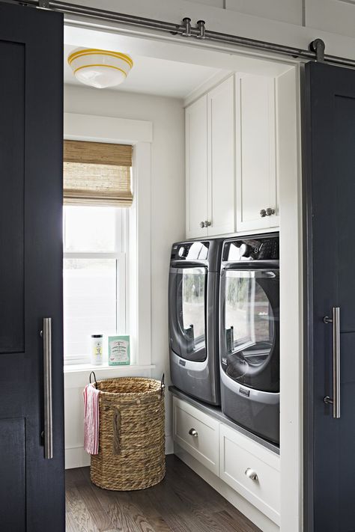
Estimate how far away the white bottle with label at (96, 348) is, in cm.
356.2
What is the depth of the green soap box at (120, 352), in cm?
358.4
